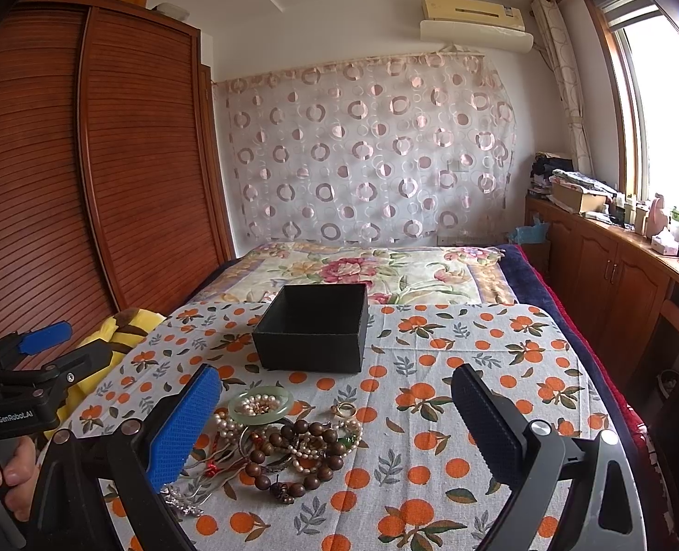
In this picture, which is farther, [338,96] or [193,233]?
[338,96]

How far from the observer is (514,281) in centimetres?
104.2

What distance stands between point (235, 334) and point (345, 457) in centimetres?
27.0

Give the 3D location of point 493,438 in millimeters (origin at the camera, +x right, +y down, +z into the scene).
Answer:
(47, 48, 66)

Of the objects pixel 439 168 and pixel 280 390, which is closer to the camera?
pixel 280 390

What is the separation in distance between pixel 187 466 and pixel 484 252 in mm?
1474

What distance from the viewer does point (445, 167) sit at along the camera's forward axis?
1908mm

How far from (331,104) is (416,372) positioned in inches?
83.14

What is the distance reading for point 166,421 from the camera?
0.215ft

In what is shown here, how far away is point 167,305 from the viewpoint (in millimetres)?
1044

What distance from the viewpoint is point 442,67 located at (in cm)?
159.0

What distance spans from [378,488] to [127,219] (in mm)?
1105

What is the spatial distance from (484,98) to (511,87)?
0.284 metres

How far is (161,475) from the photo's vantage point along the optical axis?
0.174 feet

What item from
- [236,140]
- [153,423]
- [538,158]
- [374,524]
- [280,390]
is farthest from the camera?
[236,140]

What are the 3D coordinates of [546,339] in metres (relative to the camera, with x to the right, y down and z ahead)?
(0.290, 0.086, 0.313)

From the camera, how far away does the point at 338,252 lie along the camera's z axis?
59.85 inches

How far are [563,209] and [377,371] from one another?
1.779m

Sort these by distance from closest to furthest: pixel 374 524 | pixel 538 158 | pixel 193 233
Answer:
pixel 374 524 < pixel 193 233 < pixel 538 158

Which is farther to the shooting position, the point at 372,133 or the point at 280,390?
the point at 372,133

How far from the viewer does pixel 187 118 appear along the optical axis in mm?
1085

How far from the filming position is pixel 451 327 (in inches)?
14.82

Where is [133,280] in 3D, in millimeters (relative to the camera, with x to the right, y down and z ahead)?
(-764, 11, 861)
